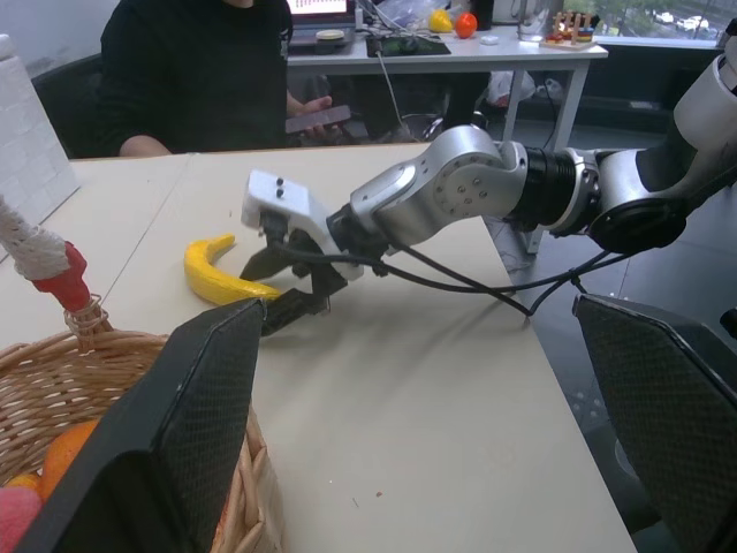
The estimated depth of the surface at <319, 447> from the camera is 30.9cm.
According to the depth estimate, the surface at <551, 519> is 27.0cm from the camera.
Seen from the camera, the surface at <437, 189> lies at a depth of 32.7cm.
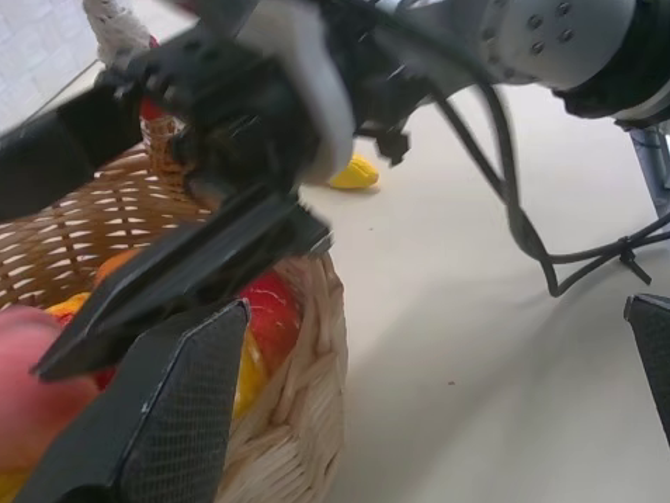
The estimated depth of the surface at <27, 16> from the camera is 52.4cm.
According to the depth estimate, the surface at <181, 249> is 13.3cm from the camera.
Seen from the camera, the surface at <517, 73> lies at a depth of 22.5cm.
